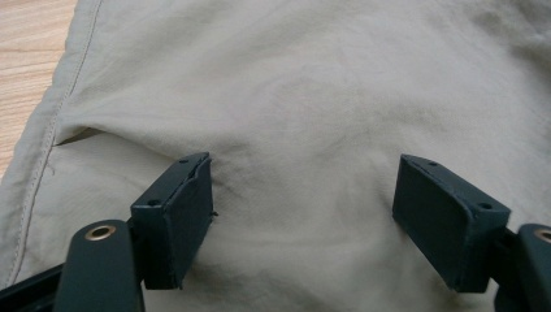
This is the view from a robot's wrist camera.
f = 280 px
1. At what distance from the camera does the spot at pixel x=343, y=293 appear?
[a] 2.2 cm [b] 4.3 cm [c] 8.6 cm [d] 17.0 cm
c
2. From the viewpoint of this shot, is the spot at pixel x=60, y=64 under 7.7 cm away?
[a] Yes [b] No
b
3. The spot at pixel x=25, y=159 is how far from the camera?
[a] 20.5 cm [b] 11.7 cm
b
